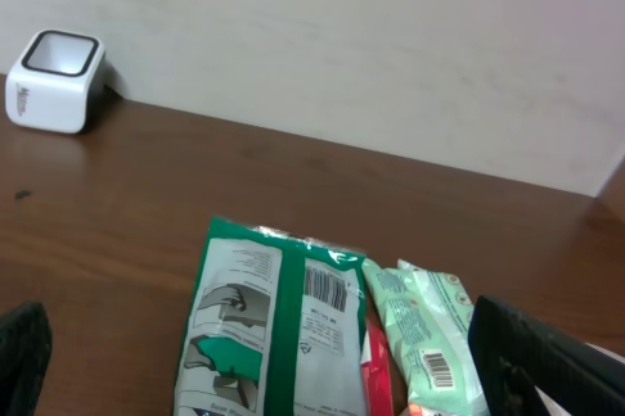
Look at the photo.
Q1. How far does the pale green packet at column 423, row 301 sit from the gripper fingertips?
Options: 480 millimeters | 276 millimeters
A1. 276 millimeters

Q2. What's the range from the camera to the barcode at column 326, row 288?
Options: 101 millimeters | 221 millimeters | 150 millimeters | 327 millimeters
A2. 327 millimeters

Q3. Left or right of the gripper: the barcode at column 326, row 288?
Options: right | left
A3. right

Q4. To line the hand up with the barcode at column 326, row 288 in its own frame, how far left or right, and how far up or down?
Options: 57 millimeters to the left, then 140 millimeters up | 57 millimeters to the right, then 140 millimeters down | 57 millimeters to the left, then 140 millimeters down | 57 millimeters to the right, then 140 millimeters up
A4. 57 millimeters to the right, then 140 millimeters down

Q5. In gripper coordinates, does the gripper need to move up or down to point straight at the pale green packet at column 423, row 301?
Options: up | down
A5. down

